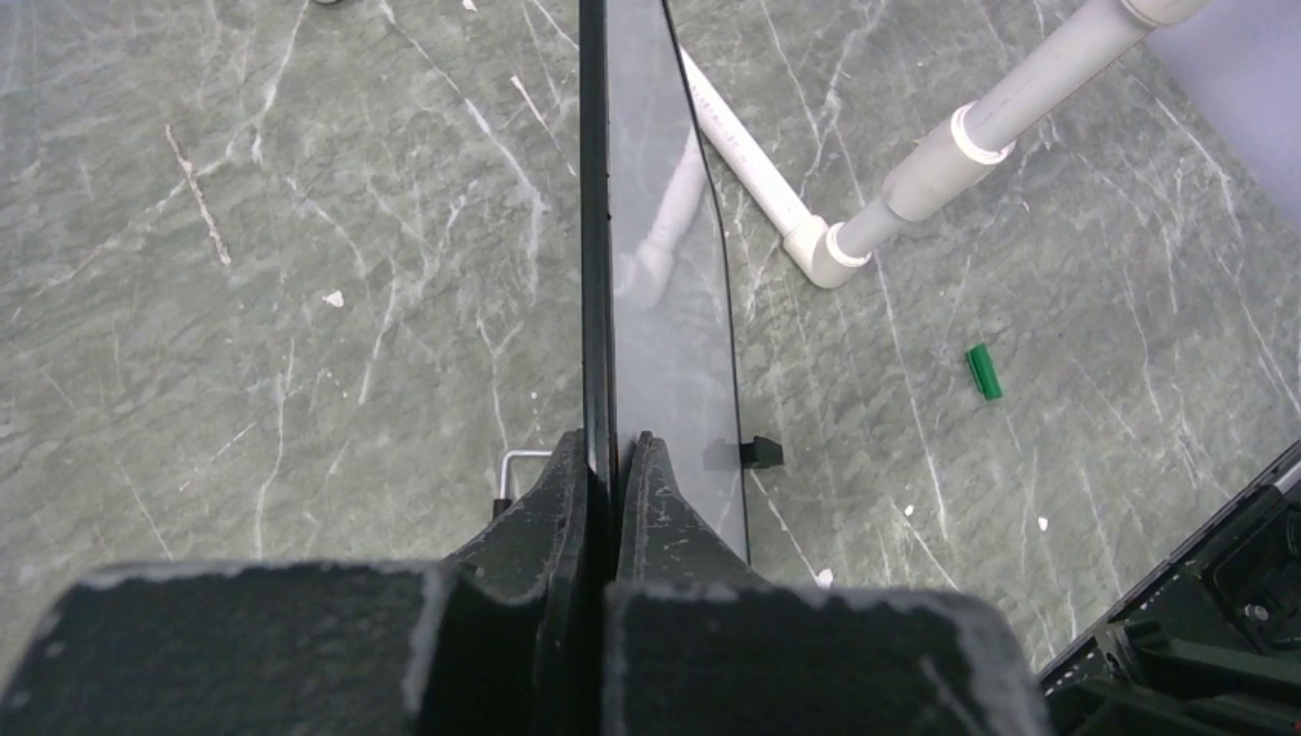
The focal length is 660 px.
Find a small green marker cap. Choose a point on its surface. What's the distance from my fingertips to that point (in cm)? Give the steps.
Where the fingertips would meet: pixel (621, 450), depth ≈ 14.9 cm
Small green marker cap: pixel (978, 356), depth ≈ 48.9 cm
Forward = object depth − fingertip depth = 48.9 − 14.9 = 34.0 cm
Right of the fingertips ≈ 25.0 cm
Down from the fingertips ≈ -2.9 cm
Distance = √(forward² + right² + down²) = √(34.0² + 25.0² + (-2.9)²) = 42.3 cm
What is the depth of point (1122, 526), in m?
0.48
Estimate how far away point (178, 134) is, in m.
0.42
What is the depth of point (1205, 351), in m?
0.55
